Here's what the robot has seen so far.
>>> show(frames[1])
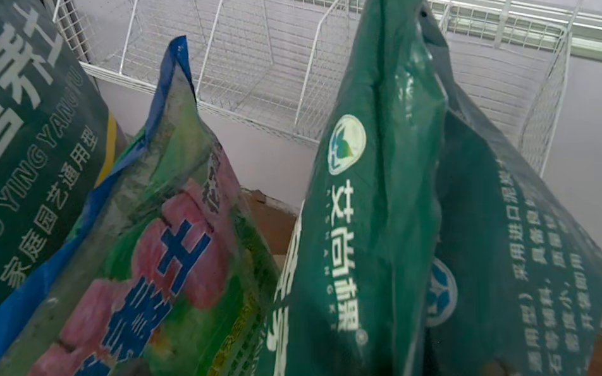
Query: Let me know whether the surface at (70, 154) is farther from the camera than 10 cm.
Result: yes
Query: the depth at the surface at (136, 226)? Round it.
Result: ~18 cm
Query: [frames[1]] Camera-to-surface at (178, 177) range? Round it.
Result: ~20 cm
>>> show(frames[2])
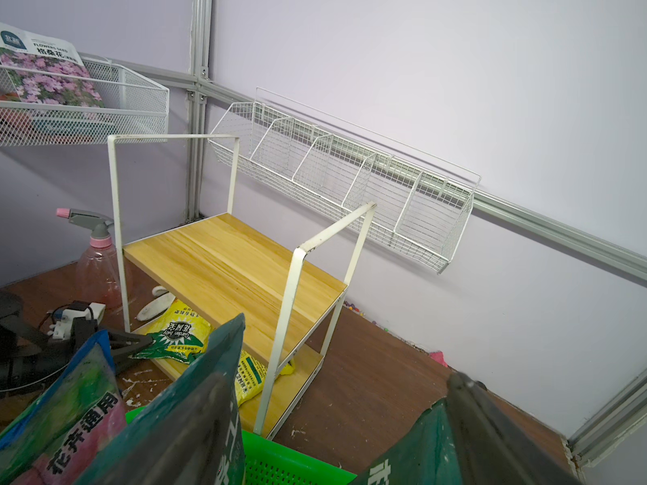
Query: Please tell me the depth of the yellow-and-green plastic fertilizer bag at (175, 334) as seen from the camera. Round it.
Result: ~49 cm
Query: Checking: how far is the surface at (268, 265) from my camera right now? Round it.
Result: ~47 cm
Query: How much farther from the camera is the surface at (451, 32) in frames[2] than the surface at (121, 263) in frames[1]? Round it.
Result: 30 cm
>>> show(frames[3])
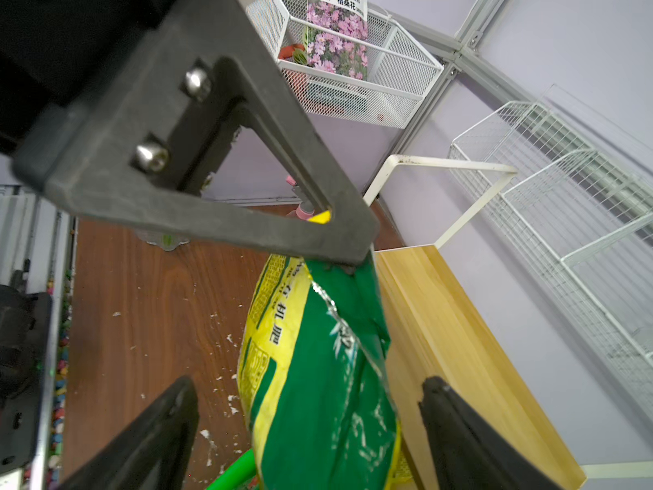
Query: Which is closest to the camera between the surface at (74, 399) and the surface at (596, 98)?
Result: the surface at (74, 399)
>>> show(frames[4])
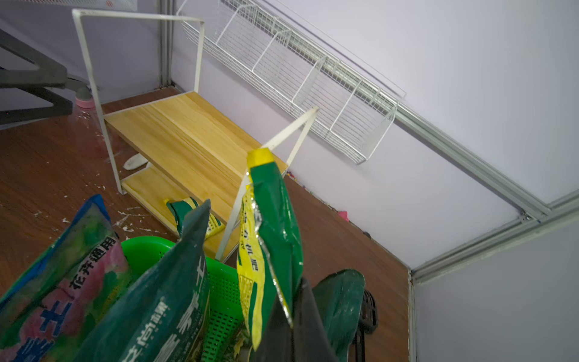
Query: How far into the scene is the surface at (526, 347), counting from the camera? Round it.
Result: ~41 cm
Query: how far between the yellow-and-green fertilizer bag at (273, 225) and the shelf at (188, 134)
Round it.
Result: ~39 cm
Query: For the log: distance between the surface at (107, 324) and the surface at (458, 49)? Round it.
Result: ~64 cm
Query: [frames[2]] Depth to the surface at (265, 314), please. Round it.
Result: ~38 cm
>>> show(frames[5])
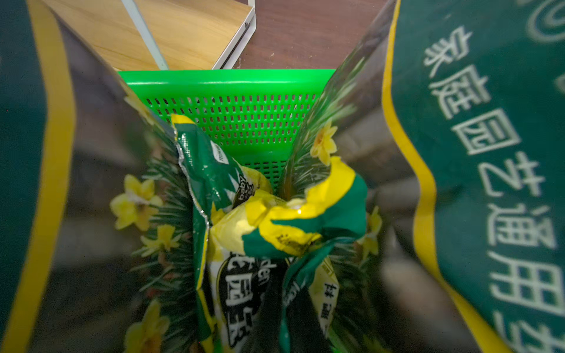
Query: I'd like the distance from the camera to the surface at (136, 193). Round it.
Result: ~7 cm
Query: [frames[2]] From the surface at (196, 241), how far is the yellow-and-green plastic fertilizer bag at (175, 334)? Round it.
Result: ~16 cm
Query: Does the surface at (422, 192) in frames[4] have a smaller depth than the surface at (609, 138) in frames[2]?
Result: no
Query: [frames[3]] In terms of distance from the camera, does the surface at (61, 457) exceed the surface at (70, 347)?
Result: no
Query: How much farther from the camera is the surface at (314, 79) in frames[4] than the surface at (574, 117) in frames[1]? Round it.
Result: 14 cm
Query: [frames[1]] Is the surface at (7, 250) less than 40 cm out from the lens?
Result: yes
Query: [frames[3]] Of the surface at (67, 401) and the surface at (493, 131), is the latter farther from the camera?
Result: yes
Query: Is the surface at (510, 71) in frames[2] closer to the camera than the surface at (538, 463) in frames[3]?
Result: no
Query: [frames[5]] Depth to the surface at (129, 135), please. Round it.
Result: ~7 cm
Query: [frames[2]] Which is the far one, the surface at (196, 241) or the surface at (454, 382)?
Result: the surface at (196, 241)
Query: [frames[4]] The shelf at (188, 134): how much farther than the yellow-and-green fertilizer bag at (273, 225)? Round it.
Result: ~32 cm
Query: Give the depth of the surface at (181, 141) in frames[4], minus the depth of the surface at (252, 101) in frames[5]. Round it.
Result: 19 cm
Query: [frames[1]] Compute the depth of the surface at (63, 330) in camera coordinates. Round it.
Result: ~15 cm
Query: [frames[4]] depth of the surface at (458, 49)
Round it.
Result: ~42 cm
